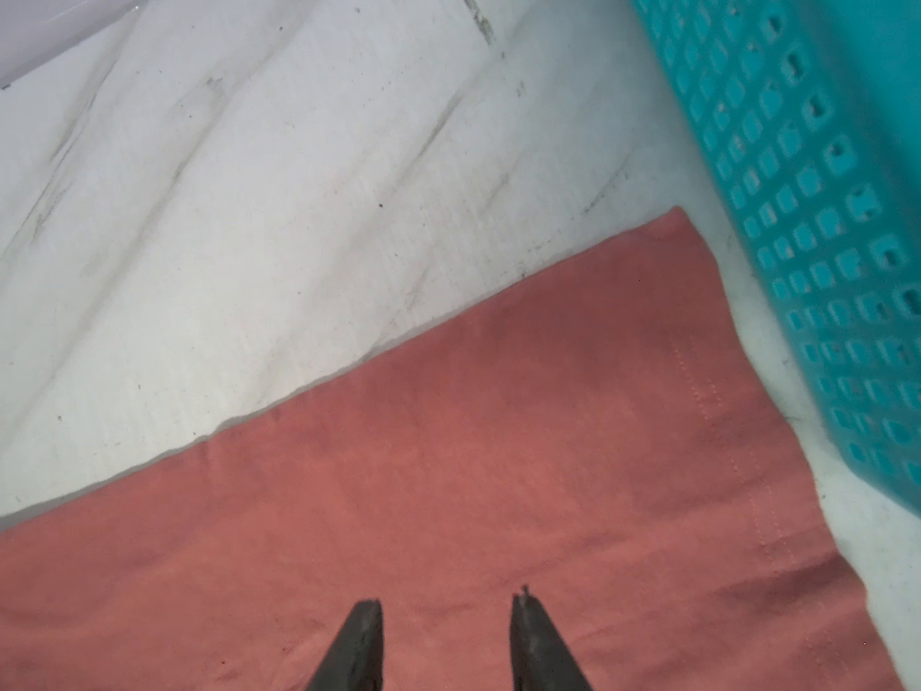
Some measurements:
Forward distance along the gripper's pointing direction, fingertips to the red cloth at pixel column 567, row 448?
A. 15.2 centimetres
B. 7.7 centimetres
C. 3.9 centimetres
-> B
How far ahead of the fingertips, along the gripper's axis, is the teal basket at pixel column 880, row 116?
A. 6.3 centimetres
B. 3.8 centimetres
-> B
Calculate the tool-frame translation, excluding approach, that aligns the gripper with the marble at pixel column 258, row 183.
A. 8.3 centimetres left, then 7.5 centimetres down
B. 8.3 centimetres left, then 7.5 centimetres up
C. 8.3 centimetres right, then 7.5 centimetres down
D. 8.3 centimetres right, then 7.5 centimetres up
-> B
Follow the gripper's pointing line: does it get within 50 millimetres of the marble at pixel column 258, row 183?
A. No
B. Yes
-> A
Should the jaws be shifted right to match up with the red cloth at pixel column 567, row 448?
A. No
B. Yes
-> B
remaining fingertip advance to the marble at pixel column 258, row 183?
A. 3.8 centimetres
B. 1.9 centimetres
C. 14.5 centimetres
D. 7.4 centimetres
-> C
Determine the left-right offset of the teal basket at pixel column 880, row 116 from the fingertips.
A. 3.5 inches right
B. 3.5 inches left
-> A
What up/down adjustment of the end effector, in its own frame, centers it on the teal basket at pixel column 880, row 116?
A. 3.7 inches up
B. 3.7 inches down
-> A
